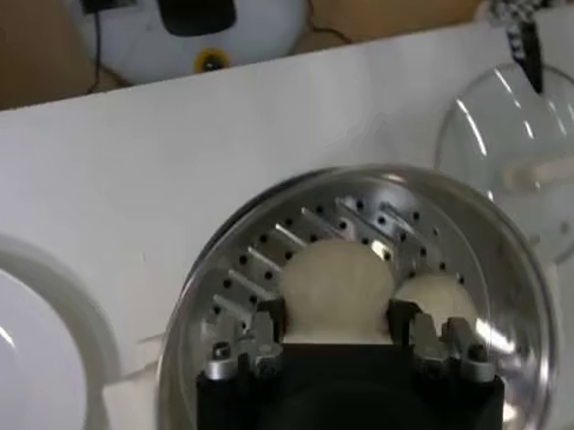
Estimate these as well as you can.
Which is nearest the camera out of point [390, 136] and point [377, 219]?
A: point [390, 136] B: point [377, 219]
B: point [377, 219]
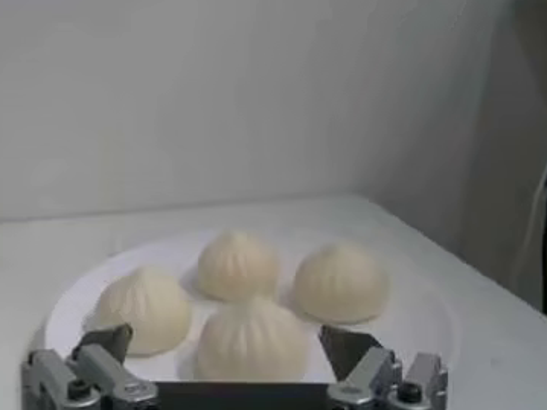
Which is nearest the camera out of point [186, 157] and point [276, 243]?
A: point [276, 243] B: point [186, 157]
A: point [276, 243]
